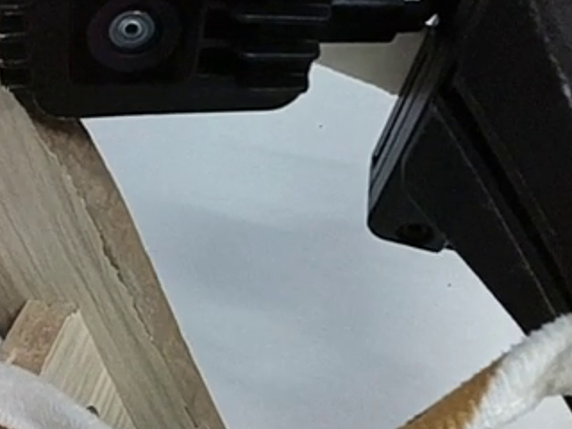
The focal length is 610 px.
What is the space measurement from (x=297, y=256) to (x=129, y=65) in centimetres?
23.5

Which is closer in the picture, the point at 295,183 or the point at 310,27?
the point at 310,27

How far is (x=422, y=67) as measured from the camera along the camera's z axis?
0.384 ft

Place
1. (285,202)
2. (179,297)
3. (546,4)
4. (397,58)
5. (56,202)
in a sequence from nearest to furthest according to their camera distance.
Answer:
(546,4), (56,202), (397,58), (179,297), (285,202)

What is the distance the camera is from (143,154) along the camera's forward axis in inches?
18.21

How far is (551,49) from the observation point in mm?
76

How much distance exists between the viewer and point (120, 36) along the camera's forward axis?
89mm

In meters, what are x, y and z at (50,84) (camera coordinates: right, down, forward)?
(-0.038, -0.020, 0.091)

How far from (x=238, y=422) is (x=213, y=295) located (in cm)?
8.3

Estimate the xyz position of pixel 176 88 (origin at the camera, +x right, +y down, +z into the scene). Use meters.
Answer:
(-0.018, -0.021, 0.099)

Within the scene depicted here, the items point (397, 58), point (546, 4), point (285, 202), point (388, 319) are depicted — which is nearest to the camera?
point (546, 4)

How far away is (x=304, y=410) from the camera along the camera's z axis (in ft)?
0.783

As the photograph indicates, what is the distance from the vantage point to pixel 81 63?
90mm

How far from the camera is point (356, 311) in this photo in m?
0.278

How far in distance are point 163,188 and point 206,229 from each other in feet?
0.224

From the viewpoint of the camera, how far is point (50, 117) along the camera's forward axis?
101 mm

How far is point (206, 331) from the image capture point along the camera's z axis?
28.9cm

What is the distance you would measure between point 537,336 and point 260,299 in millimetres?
234

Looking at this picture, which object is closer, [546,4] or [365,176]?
[546,4]

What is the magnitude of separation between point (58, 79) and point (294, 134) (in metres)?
0.350

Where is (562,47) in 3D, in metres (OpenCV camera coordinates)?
(0.038, -0.023, 0.076)
